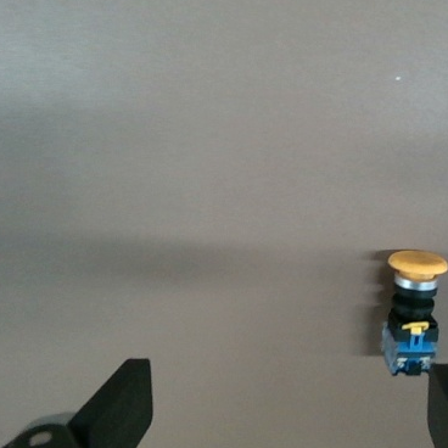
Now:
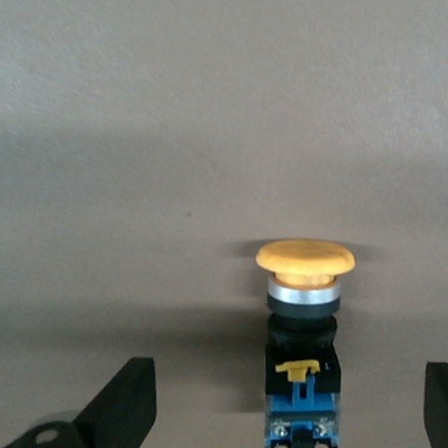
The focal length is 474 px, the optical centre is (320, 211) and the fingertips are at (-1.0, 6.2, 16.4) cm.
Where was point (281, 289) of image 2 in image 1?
[403, 280]
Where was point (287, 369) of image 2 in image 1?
[411, 327]
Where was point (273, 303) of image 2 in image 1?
[397, 288]
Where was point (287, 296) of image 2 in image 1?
[407, 284]
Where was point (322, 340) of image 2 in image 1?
[427, 311]
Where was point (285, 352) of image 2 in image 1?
[404, 317]
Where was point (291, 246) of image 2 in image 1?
[410, 255]
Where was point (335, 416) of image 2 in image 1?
[434, 355]
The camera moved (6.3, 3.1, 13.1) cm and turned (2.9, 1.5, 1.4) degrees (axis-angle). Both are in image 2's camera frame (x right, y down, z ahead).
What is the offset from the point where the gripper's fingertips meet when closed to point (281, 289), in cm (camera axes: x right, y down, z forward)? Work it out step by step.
Match in image 1: (403, 280)
Lens distortion: small
Without the rotation = (403, 280) rotated by (-2.9, -1.5, -1.4) degrees = (393, 302)
Shift in x = 393 - 281 = 112 px
Pixels from centre = 393 - 320 = 73 px
Depth = (focal length × move right - pixels from centre × move ahead) / shift = (474 × 6.3 - 73 × 13.1) / 112 = (2986.2 - 956.3) / 112 = 2029.9 / 112 = 18.1 cm
Right of the camera = (x - centre x) × depth / focal length = (281 - 320) × 18.1 / 474 = -1.5 cm
Down from the camera = (y - centre y) × depth / focal length = (289 - 211) × 18.1 / 474 = 3.0 cm
From the fingertips = (right, down, depth) - fingertips = (-1.5, 3.0, 18.1) - (-1.0, 6.2, 16.4) = (-0.5, -3.2, 1.7) cm
Would closing now pinch that exact spot? no
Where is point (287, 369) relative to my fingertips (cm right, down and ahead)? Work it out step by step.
Match in image 1: (411, 327)
Lens distortion: small
Without the rotation = (411, 327) rotated by (-2.9, -1.5, -1.4) degrees = (402, 350)
Shift in x = 402 - 287 = 115 px
Pixels from centre = 402 - 320 = 82 px
Depth = (focal length × move right - pixels from centre × move ahead) / shift = (474 × 6.3 - 82 × 13.1) / 115 = (2986.2 - 1074.2) / 115 = 1912 / 115 = 16.6 cm
Right of the camera = (x - centre x) × depth / focal length = (287 - 320) × 16.6 / 474 = -1.2 cm
Down from the camera = (y - centre y) × depth / focal length = (369 - 211) × 16.6 / 474 = 5.5 cm
From the fingertips = (right, down, depth) - fingertips = (-1.2, 5.5, 16.6) - (-1.0, 6.2, 16.4) = (-0.2, -0.7, 0.2) cm
Would closing now pinch that exact spot? yes
